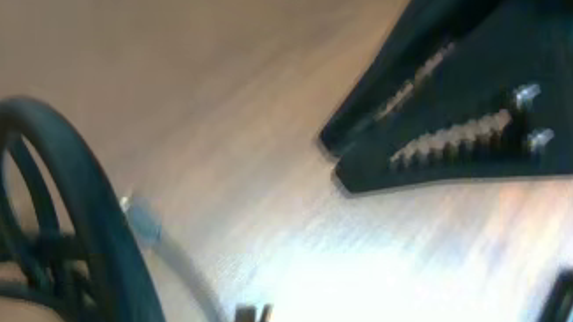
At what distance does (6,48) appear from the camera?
34.0 cm

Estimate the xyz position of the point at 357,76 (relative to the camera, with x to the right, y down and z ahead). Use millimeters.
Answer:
(60, -74, 523)

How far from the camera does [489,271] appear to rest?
1.751 feet

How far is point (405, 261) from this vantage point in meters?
0.48

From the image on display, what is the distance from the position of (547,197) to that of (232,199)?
0.37m

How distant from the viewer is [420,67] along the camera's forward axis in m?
0.21

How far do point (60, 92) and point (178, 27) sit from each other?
0.11 m

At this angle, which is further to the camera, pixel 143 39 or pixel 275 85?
pixel 275 85

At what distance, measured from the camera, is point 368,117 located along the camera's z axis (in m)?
0.22

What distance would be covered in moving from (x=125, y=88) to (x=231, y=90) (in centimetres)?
8.6

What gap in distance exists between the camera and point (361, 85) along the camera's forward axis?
214 mm

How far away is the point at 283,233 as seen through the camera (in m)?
0.42

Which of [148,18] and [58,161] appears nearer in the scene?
[58,161]

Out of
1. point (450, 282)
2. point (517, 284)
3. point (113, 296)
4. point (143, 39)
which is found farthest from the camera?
point (517, 284)

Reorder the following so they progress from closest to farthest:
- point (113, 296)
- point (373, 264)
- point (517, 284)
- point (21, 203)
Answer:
point (113, 296)
point (21, 203)
point (373, 264)
point (517, 284)

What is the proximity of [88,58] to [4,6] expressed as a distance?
63 mm

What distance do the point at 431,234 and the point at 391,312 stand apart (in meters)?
0.09

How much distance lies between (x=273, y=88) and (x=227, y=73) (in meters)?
0.04

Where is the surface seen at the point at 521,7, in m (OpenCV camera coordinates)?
(0.066, -0.044, 0.179)

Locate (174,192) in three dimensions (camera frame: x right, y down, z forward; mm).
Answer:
(-75, 21, 376)

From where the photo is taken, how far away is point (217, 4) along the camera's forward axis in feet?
1.50

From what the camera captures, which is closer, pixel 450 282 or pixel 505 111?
pixel 505 111

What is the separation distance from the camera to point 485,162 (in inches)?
8.17
